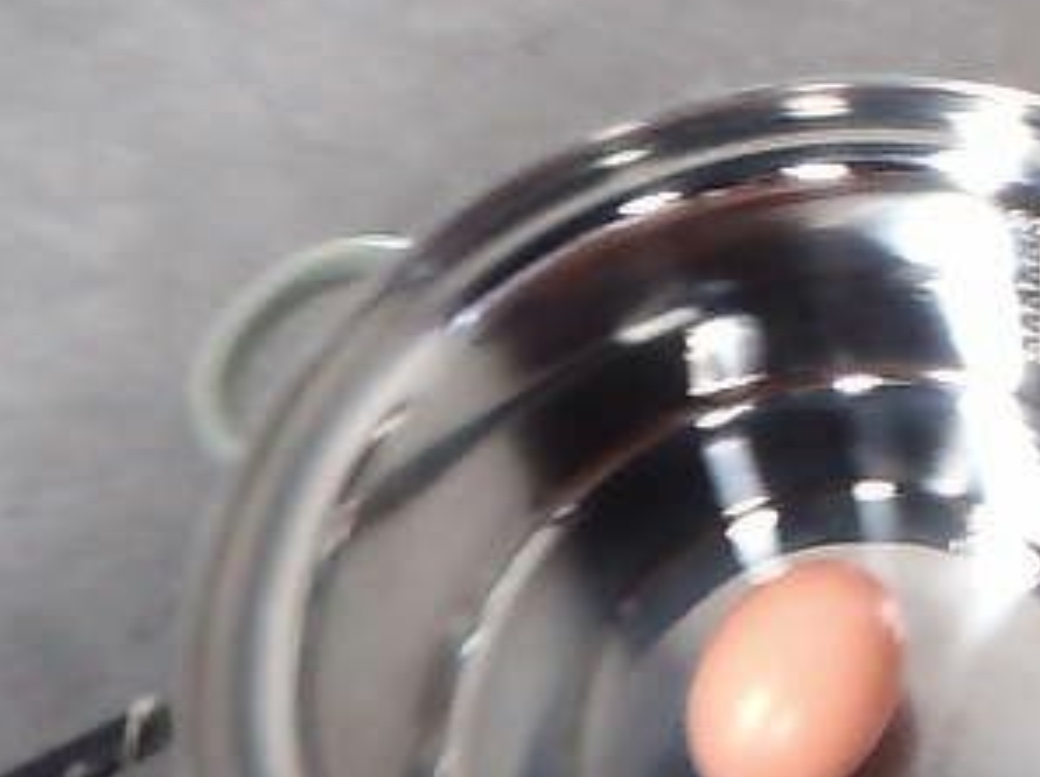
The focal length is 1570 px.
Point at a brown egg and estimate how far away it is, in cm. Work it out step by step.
Position in the image: (796, 691)
Endpoints: (697, 675), (899, 692)
Apparent size = √((899 − 697)² + (692 − 675)²) = 203 px
Real size ≈ 4.4 cm
Depth = focal length × real size / apparent size = 1570 × 4.4 / 203 = 34.0 cm
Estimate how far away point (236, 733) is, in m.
0.301
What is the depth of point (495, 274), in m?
0.354
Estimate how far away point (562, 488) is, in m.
0.380
